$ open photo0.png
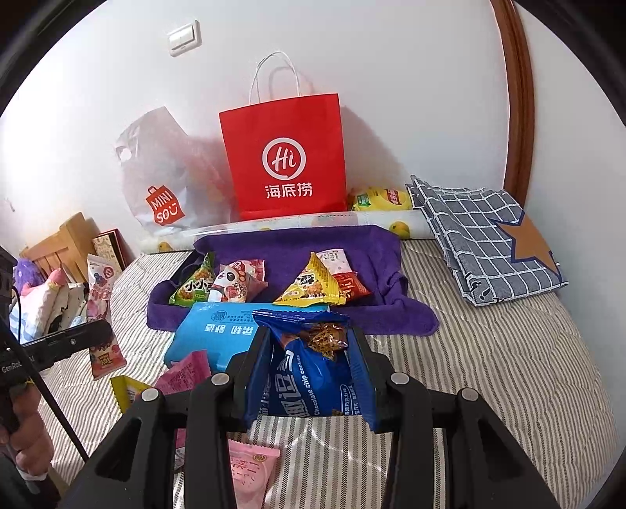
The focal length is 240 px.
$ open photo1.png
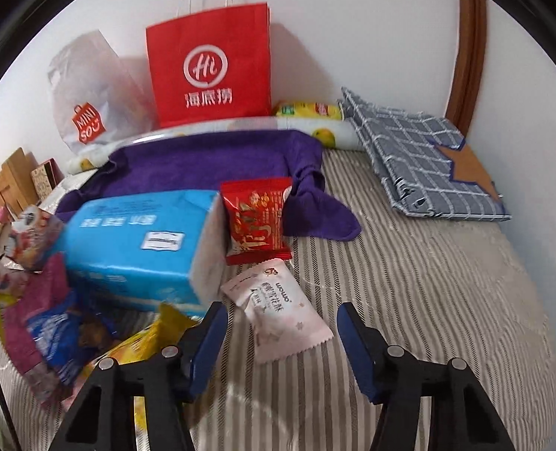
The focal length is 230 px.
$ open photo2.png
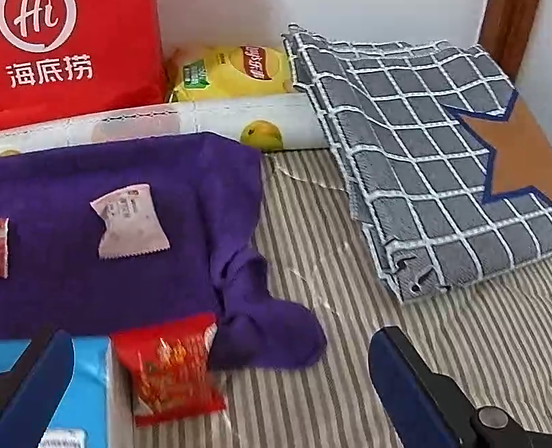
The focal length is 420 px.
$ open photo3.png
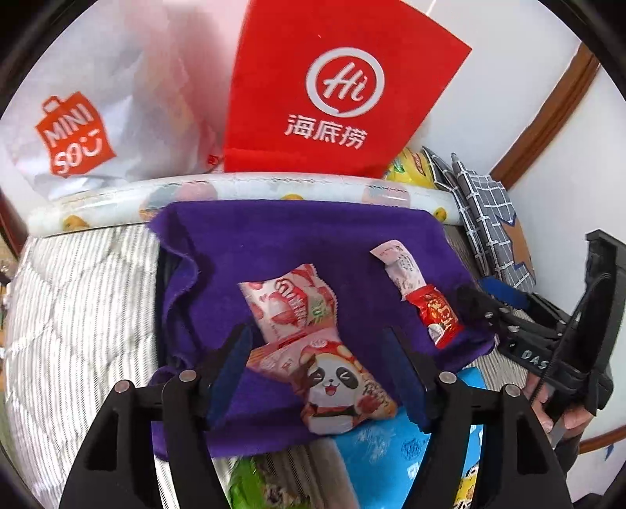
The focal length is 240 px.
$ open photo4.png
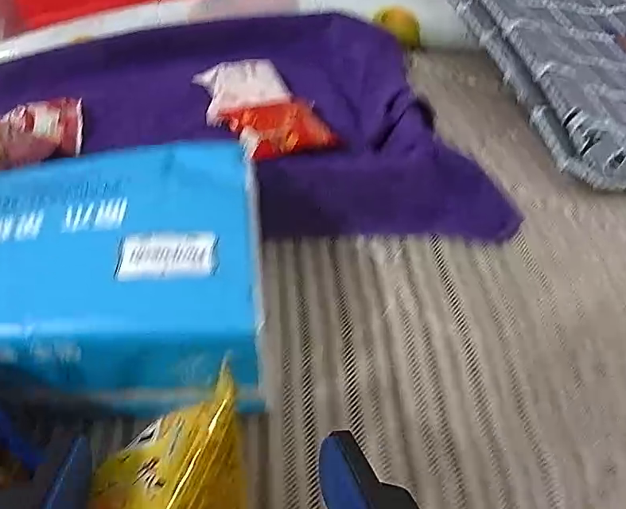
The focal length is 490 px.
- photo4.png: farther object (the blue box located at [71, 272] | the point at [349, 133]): the point at [349, 133]
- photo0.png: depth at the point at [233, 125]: 14.8 inches
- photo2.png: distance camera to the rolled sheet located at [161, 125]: 14.6 inches
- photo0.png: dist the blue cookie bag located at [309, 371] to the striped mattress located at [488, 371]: 8.8 inches
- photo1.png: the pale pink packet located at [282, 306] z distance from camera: 6.0 inches
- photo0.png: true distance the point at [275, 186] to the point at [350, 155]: 7.6 inches
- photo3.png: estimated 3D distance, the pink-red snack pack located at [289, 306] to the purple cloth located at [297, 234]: 3.5 inches
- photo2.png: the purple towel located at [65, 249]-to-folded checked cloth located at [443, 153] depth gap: 2.9 inches
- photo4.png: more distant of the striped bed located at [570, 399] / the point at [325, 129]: the point at [325, 129]
